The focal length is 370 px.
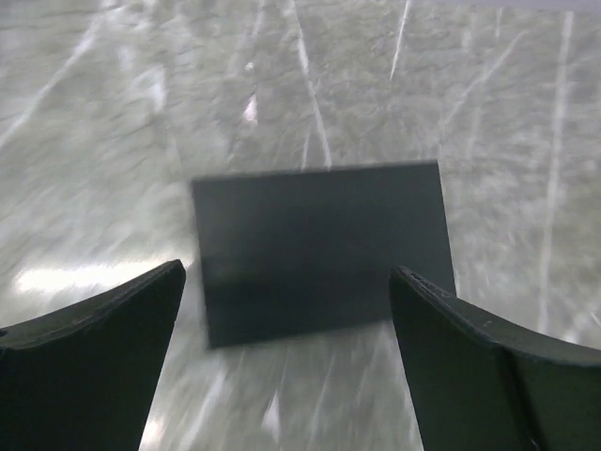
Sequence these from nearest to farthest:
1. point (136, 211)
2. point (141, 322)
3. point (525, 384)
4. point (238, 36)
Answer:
point (525, 384), point (141, 322), point (136, 211), point (238, 36)

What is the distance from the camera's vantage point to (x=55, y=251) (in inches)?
8.38

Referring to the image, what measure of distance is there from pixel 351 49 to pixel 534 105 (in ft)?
0.516

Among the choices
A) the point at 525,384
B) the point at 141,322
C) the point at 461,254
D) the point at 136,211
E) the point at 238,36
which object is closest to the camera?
the point at 525,384

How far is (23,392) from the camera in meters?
0.065

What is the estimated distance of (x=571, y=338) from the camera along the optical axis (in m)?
0.281

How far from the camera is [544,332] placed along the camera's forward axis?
10.89 inches

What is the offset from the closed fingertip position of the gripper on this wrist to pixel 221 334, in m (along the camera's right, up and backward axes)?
(-0.043, -0.048, -0.078)

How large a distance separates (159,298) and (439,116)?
23.8 centimetres

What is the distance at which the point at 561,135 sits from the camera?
0.968ft

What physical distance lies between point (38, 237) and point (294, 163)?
0.524 ft

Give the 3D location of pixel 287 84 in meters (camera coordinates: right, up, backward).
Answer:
(-0.008, 0.098, -0.250)

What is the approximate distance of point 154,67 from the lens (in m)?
0.233

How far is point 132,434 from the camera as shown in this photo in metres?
0.107

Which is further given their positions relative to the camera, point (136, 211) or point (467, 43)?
point (467, 43)

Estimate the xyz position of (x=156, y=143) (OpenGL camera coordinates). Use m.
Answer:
(-0.090, 0.053, -0.230)

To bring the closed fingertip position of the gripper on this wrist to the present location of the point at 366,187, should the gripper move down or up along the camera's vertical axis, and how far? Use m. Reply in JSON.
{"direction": "up", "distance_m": 0.045}

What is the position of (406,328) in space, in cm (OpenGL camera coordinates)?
(3.6, -3.4, -12.4)

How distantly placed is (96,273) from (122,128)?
0.296 feet

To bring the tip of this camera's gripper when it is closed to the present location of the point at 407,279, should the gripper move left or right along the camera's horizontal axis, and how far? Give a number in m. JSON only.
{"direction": "right", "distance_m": 0.042}

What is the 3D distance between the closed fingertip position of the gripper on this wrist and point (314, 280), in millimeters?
93

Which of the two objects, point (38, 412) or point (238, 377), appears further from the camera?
point (238, 377)

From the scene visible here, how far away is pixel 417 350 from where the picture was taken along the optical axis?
0.368 feet

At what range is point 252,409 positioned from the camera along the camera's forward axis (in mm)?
228

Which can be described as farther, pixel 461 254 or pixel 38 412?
pixel 461 254

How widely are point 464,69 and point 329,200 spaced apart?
0.154m

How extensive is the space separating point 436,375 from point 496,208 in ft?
0.720
